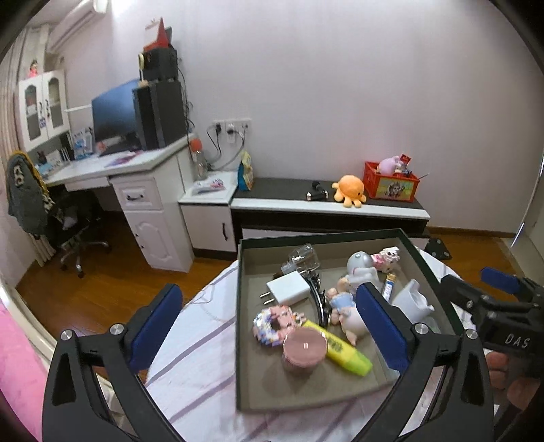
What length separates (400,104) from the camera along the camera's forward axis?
96.7cm

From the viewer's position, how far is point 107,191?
158.9cm

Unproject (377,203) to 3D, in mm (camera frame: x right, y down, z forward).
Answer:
(642, -119, 1093)

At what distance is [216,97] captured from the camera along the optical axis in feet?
3.583

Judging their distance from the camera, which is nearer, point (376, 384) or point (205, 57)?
point (376, 384)

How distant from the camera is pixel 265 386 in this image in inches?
7.24

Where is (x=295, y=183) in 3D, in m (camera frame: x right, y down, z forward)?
(0.183, -0.256, 1.296)

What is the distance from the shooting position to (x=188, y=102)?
111.4 centimetres

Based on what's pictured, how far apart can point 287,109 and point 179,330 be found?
47.96 inches

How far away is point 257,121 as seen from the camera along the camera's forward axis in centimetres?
116.9

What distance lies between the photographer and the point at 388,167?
3.492 ft

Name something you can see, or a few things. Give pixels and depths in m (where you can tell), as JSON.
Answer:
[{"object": "white desk", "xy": [136, 170], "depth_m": 0.823}, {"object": "white charger", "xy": [289, 291], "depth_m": 0.270}, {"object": "low black-and-white cabinet", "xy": [326, 207], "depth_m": 1.060}, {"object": "chair", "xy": [68, 224]}, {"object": "yellow highlighter", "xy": [337, 347], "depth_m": 0.202}, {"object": "dark shallow tray", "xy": [243, 340]}]

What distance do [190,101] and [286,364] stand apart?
4.607 ft

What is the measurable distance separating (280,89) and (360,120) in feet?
1.709

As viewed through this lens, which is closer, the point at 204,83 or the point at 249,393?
the point at 249,393

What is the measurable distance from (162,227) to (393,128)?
151.6 cm

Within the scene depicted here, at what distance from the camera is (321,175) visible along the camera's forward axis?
1.323 m

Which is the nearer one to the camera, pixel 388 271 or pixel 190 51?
pixel 388 271
